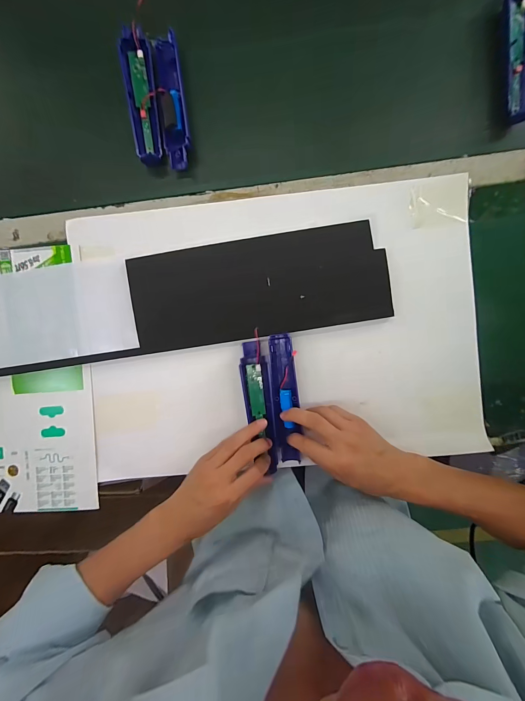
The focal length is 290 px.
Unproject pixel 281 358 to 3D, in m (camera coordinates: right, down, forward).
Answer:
(0.025, 0.010, 0.387)

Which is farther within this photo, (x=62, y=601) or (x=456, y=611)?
(x=62, y=601)

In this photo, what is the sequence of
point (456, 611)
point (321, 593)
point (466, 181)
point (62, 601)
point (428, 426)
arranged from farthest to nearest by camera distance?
1. point (428, 426)
2. point (466, 181)
3. point (62, 601)
4. point (321, 593)
5. point (456, 611)

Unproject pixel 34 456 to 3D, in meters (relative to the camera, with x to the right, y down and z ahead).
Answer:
(-0.320, 0.148, 0.405)

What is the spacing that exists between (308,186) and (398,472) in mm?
383

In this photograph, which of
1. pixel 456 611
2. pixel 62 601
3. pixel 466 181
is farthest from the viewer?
pixel 466 181

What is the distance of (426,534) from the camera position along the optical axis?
29.7 centimetres

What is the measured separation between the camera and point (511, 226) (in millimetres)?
387

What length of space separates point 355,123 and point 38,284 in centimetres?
50.9

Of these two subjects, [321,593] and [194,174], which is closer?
[321,593]

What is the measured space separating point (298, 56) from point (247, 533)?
67.4cm

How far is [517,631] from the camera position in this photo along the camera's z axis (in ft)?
0.670

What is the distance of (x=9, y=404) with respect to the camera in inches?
15.95

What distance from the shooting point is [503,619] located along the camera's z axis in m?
0.214

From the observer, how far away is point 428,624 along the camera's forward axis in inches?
8.41

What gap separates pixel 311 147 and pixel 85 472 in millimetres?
591

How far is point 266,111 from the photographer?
449 millimetres

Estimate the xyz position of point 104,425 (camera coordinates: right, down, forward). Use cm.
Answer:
(-22.2, 10.5, 40.6)

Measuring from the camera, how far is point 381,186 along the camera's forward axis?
377 mm

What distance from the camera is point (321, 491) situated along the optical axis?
0.414 m

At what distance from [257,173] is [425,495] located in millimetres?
530

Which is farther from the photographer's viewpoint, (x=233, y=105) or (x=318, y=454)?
(x=233, y=105)

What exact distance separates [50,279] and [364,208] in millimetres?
439
